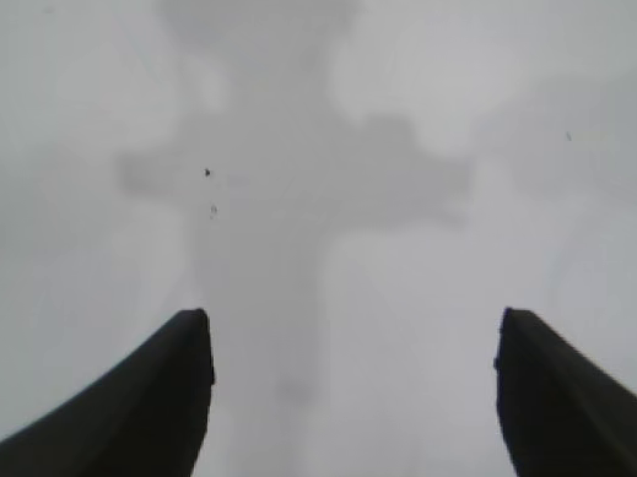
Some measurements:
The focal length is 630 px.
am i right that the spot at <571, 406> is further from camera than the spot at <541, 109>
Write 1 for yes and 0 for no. 0
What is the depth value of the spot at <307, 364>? 34.2 cm
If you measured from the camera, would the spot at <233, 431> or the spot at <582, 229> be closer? the spot at <582, 229>
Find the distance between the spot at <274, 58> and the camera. 29.5 cm
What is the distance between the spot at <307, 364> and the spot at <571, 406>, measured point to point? 26.1 cm
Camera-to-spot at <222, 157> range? 31.3 cm
